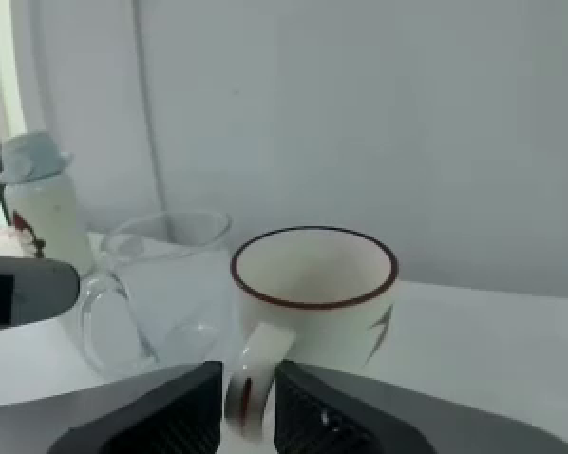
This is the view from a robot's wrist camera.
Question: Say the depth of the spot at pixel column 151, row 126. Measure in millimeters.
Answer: 448 mm

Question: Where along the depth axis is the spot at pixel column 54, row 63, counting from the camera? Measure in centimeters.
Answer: 44 cm

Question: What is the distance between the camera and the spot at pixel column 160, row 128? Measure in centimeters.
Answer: 45 cm

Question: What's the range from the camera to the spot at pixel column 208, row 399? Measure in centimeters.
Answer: 9 cm

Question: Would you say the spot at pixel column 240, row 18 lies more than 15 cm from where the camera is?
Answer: Yes

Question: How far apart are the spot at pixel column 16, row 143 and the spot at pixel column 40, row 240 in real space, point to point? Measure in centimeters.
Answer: 11 cm

